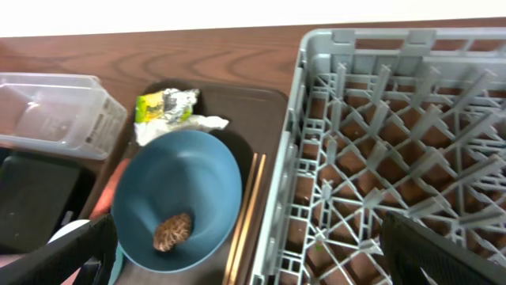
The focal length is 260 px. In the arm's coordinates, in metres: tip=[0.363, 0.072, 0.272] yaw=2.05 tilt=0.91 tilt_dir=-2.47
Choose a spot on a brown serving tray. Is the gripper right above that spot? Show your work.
Brown serving tray: at (251, 106)
Going straight down, the gripper lands at: (302, 258)
Offset right in the image: about -0.068 m
Offset up in the image: about 0.243 m
Image right, in the arm's axes = (cos(yaw), sin(yaw)) = (cos(2.05), sin(2.05)) = (-0.461, 0.887)
Image up, in the arm's axes = (-sin(yaw), cos(yaw)) = (-0.887, -0.461)
Move = offset right * image right + offset up * image up = -0.068 * (-0.461, 0.887) + 0.243 * (-0.887, -0.461) = (-0.184, -0.172) m
New position = tip + move = (0.363, 0.072) + (-0.184, -0.172) = (0.179, -0.100) m
Distance to move = sqrt((-0.184)^2 + (-0.172)^2) = 0.252 m
Lined up (within 0.02 m)? 0.252 >= 0.02, so no
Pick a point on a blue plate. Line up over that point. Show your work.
Blue plate: at (182, 175)
Going straight down, the gripper lands at: (302, 258)
Offset right in the image: about -0.186 m
Offset up in the image: about 0.126 m
Image right, in the arm's axes = (cos(yaw), sin(yaw)) = (cos(2.05), sin(2.05)) = (-0.461, 0.887)
Image up, in the arm's axes = (-sin(yaw), cos(yaw)) = (-0.887, -0.461)
Move = offset right * image right + offset up * image up = -0.186 * (-0.461, 0.887) + 0.126 * (-0.887, -0.461) = (-0.026, -0.223) m
New position = tip + move = (0.363, 0.072) + (-0.026, -0.223) = (0.337, -0.151) m
Distance to move = sqrt((-0.026)^2 + (-0.223)^2) = 0.225 m
Already lined up (within 0.02 m)? 0.225 >= 0.02, so no
